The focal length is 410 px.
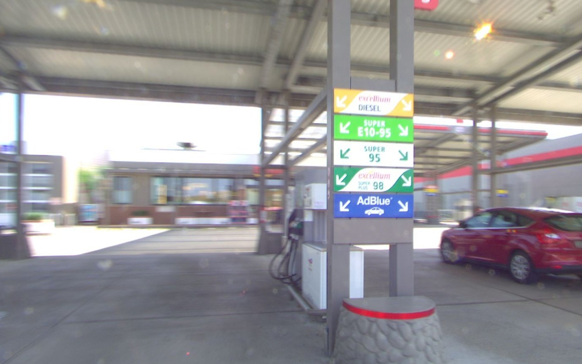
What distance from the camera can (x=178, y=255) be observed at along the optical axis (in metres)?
11.8

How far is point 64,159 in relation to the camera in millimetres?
23147

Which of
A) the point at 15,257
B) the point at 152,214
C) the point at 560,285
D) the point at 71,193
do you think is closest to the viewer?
the point at 560,285

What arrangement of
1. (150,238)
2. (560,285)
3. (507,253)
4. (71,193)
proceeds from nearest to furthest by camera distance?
1. (560,285)
2. (507,253)
3. (150,238)
4. (71,193)

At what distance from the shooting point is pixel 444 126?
1065 inches

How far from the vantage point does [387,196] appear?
164 inches

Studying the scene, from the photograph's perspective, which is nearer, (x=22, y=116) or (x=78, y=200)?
(x=22, y=116)

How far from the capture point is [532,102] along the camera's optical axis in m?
14.4

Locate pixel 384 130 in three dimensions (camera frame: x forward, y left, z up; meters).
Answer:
(4.21, -0.96, 0.50)

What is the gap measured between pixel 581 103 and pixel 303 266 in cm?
1371

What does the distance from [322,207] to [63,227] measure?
18.3 metres

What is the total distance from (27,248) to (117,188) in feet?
55.6

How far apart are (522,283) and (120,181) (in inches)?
1006

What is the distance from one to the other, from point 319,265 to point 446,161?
35882 mm

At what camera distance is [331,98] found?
13.8ft

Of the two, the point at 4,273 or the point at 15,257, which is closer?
the point at 4,273

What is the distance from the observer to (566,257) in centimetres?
710

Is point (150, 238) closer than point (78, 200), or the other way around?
point (150, 238)

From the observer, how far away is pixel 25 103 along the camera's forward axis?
1120 centimetres

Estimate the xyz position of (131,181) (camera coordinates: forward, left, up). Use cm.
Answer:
(2518, 947, 3)

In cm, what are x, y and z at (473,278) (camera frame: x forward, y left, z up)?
(837, -382, -194)

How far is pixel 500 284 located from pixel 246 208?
19.6 m

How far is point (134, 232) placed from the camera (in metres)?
20.1
